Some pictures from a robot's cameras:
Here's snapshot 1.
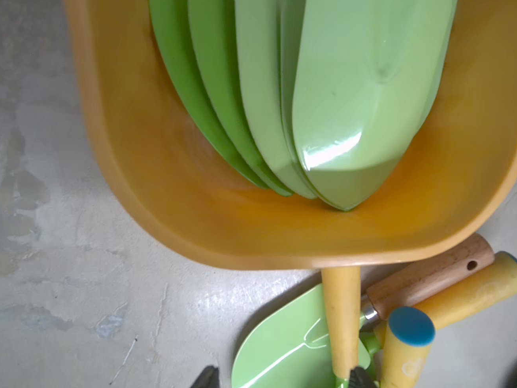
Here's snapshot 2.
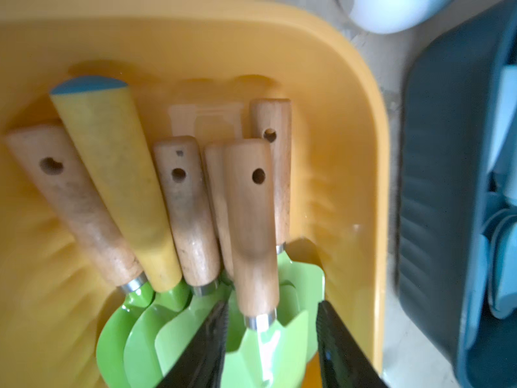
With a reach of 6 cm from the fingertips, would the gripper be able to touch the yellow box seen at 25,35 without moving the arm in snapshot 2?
no
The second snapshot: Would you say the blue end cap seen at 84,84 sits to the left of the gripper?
yes
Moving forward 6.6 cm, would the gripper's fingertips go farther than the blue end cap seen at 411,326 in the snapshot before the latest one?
yes
